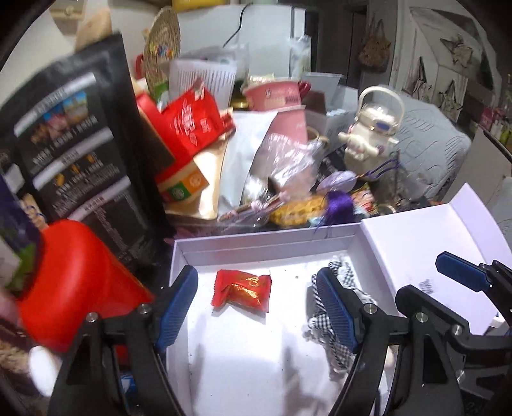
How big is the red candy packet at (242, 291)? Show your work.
Actual size ≈ 6.0 cm
Edge pixels: (213, 288), (270, 294)
Apparent size = √((270 − 213)² + (294 − 288)²) = 57 px
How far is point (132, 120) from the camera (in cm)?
12.9
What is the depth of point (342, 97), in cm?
44.1
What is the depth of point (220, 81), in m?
0.268
